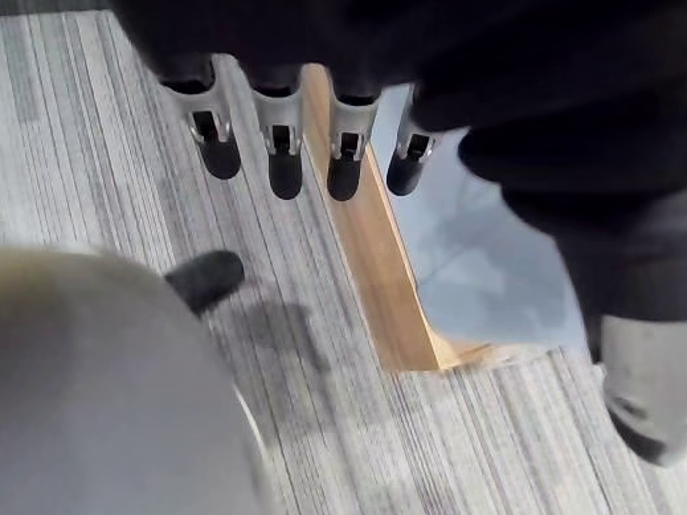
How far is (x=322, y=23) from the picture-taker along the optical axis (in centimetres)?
7.1

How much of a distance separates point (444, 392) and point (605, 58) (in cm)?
59.5

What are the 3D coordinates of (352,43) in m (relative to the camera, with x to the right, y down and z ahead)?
(0.001, -0.035, 0.071)

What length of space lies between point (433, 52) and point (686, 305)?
0.232ft

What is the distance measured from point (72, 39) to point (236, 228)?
36.7 cm

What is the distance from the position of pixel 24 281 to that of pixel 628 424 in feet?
0.62

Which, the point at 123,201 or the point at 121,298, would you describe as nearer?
the point at 121,298

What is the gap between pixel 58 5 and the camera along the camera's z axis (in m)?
0.62

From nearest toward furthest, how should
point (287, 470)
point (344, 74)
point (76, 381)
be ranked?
point (344, 74)
point (76, 381)
point (287, 470)

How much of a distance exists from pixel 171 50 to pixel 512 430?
65.5 centimetres

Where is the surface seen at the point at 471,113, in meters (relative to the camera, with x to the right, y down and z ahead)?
(0.020, -0.023, 0.069)

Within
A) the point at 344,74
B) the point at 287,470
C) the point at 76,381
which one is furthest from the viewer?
the point at 287,470

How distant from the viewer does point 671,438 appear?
0.403 feet

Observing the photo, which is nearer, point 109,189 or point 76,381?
point 76,381

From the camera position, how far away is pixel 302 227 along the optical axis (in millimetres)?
622

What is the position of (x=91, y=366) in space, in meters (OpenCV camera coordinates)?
(-0.076, 0.033, 0.120)

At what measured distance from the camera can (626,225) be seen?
0.231ft

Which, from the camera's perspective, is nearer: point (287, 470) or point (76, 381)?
point (76, 381)

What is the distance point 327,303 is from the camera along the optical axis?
597 mm

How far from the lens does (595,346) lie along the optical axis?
114mm

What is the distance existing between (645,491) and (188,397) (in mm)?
757

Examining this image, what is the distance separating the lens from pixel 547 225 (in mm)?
82

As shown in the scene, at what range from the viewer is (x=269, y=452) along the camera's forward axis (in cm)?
52.4
